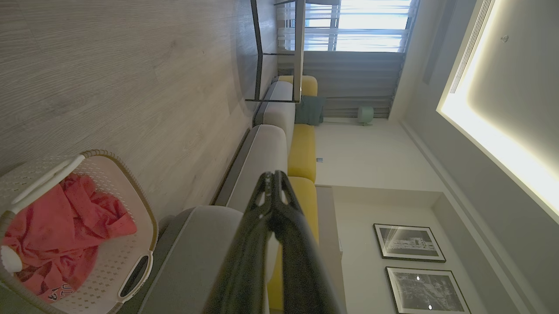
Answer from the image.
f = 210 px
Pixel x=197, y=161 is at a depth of 1.021 metres.
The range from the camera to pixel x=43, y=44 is 0.382 metres.
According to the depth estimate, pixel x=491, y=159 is 2.160 metres from the camera.
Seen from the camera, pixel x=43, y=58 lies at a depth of 0.384 metres.
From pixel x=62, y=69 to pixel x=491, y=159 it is 3.237 metres.
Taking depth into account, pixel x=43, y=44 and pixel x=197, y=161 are 0.693 metres apart.
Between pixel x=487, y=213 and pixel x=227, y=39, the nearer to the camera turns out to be pixel x=227, y=39.
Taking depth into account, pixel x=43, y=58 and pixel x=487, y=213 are 3.490 metres apart.
